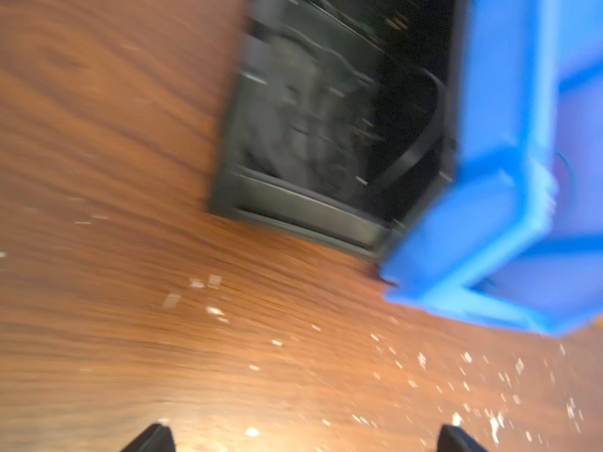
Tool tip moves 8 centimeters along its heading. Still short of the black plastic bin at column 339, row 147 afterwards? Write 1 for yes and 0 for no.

1

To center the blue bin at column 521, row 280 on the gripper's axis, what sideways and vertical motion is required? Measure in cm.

Right by 19.1 centimeters, down by 3.6 centimeters

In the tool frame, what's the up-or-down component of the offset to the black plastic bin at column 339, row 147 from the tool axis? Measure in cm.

Up by 6.4 centimeters

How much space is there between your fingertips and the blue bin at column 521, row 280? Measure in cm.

25.1 centimeters

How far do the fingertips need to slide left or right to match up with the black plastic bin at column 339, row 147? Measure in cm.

Right by 2.9 centimeters

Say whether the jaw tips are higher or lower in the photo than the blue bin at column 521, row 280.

Lower

